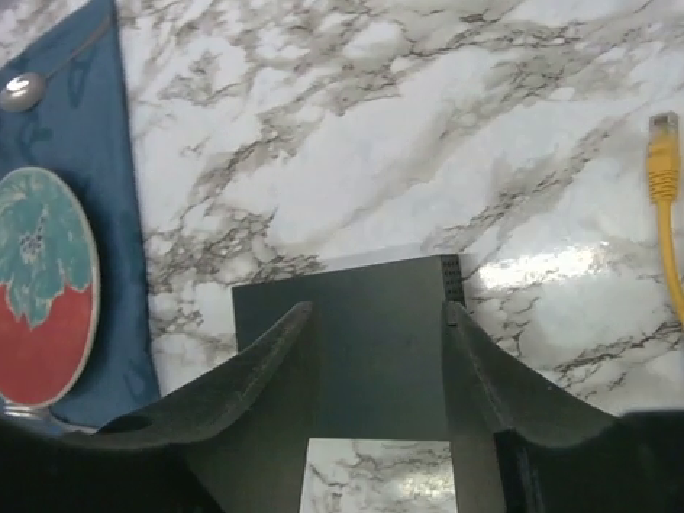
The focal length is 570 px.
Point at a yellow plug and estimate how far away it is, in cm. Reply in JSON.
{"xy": [662, 125], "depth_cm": 26.8}
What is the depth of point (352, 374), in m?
0.331
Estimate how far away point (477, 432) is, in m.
0.077
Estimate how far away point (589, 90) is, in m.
0.293
